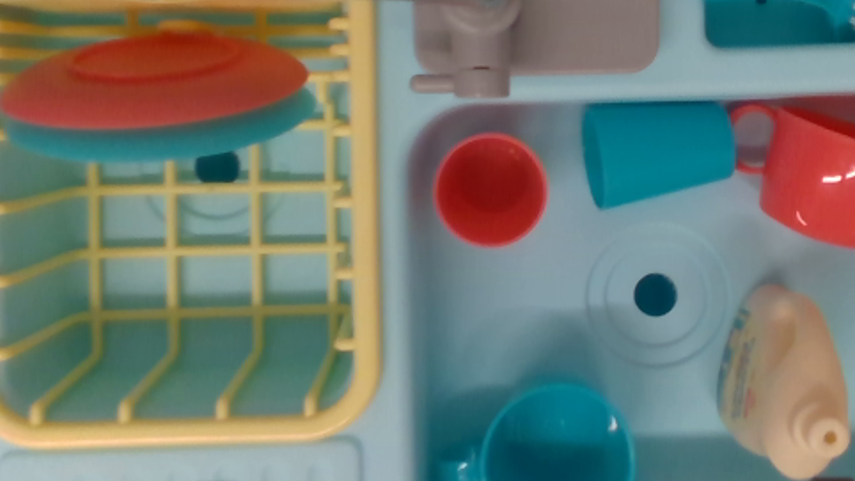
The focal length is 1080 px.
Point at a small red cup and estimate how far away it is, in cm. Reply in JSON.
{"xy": [492, 189], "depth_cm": 43.9}
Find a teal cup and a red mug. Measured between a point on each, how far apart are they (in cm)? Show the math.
Teal cup: pixel (658, 149), depth ~ 40.9 cm
Red mug: pixel (836, 171), depth ~ 39.7 cm
Offset in the image plane ~ 6.4 cm
Depth offset = 40.9 - 39.7 = 1.2 cm
Total distance = sqrt(offset in the image plane**2 + depth offset**2) = sqrt(6.4**2 + 1.2**2) = 6.5 cm
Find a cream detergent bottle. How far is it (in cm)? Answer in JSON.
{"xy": [781, 375], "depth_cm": 37.9}
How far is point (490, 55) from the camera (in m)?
0.328
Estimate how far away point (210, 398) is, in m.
0.387
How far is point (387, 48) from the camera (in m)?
0.375
